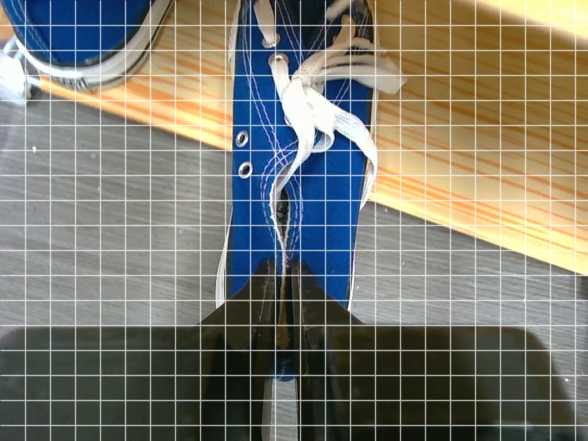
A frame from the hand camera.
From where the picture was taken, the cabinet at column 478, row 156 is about 22.7 cm away.
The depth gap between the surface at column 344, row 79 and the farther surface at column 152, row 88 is 4.1 cm.
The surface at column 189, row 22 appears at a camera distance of 22.9 cm.
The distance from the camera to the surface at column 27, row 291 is 20.4 cm.
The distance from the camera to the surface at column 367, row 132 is 17.2 cm.
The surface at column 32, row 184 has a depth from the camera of 21.8 cm.
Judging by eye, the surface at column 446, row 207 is 22.1 cm from the camera.
